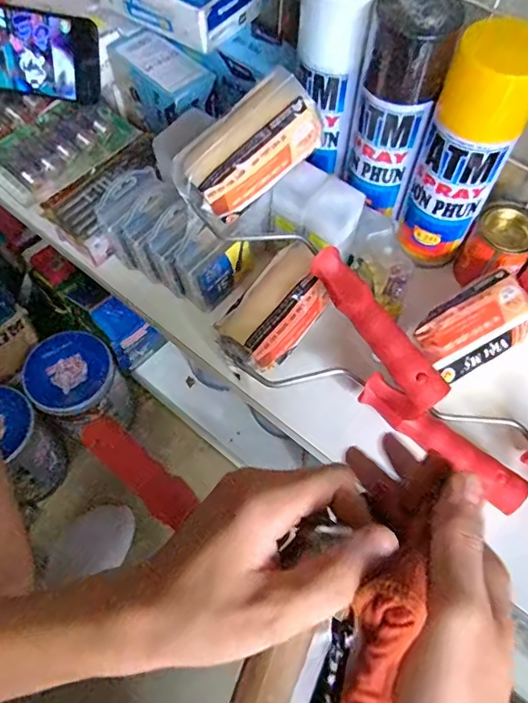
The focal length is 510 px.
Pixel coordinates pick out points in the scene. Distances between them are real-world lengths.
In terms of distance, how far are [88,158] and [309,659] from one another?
473mm

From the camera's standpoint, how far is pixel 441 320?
0.407 m

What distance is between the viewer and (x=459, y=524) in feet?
0.724

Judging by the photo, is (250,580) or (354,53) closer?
(250,580)

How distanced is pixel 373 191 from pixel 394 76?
0.108 m

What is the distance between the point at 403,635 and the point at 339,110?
0.404 metres

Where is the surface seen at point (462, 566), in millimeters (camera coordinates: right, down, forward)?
(82, 89, 210)

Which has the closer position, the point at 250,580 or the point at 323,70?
the point at 250,580

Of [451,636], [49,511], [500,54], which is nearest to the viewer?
[451,636]

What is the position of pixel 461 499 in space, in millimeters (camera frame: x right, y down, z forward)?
(88, 66, 227)

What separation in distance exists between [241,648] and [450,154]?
1.177 feet

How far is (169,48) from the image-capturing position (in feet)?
1.690

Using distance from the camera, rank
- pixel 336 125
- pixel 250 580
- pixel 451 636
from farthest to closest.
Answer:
pixel 336 125, pixel 250 580, pixel 451 636

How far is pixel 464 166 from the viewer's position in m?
0.387

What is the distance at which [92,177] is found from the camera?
510 mm

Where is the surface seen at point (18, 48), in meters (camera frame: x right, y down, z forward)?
(-0.238, -0.295, 0.494)

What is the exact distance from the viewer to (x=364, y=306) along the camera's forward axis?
391mm

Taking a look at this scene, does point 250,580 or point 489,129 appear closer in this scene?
point 250,580

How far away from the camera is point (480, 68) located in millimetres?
349

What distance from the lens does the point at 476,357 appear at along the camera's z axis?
1.338ft

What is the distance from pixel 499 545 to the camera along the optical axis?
402 mm

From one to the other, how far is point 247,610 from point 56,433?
54.5cm

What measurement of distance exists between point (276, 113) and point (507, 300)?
0.235 meters
